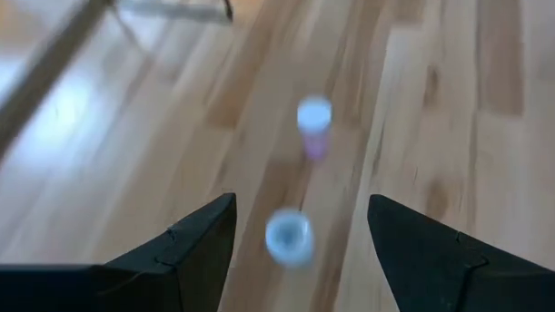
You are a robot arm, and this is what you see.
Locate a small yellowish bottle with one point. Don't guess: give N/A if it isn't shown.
N/A
What's the distance from my viewpoint to the whitish-blue bottle at x=289, y=237, in mm? Don't guess: give N/A if it isn't shown.
192 mm
Give a pixel on a pink bottle, and its distance along the optical axis in mm. Don't guess: give N/A if it isn't shown.
x=313, y=128, 222 mm
